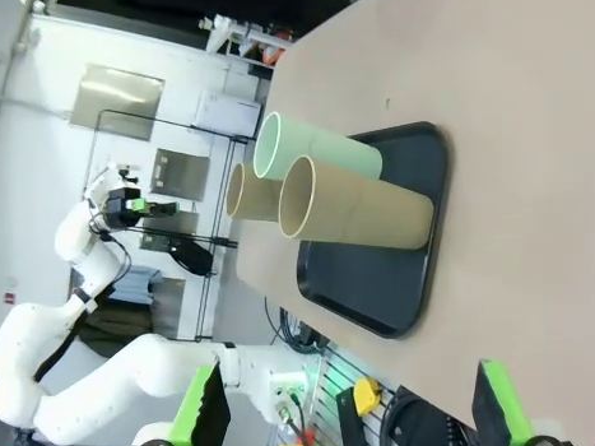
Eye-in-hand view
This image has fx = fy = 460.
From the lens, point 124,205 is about 0.97 metres away.
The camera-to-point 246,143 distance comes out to 4.38 metres.
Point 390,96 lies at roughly 0.64 metres from the camera.
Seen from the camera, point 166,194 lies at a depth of 4.15 metres.
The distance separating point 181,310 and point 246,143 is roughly 1.71 metres.
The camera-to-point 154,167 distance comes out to 4.09 metres.
